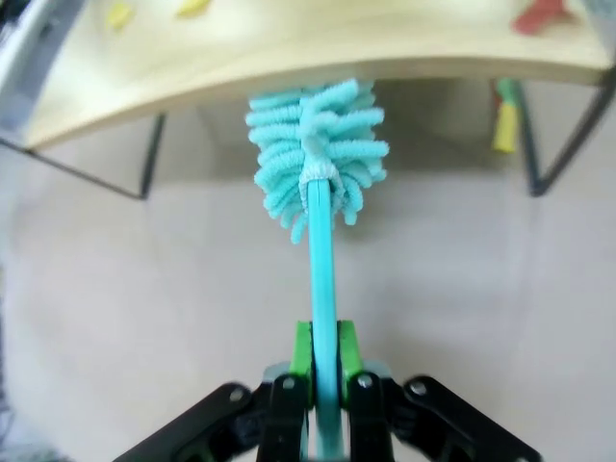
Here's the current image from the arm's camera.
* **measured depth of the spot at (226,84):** 15.2cm.
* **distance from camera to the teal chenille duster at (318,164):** 13.9cm.
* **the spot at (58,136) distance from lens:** 20.3cm.
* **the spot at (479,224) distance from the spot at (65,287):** 50.3cm.
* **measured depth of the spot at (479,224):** 24.9cm.
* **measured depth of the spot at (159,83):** 16.8cm.
